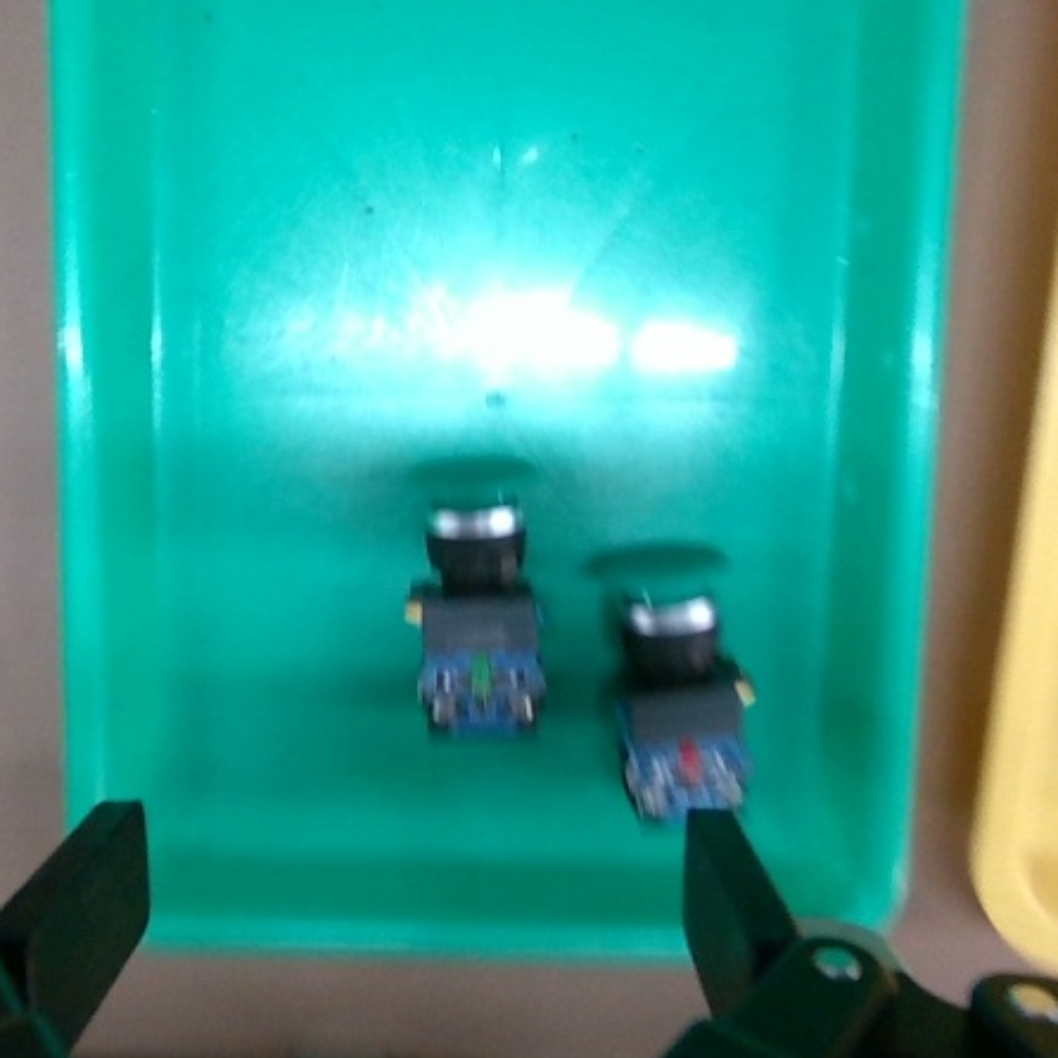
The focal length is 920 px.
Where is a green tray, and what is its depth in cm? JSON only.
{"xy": [561, 214], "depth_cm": 27.8}
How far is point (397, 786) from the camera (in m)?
0.298
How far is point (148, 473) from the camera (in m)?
0.285
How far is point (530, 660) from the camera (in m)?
0.264
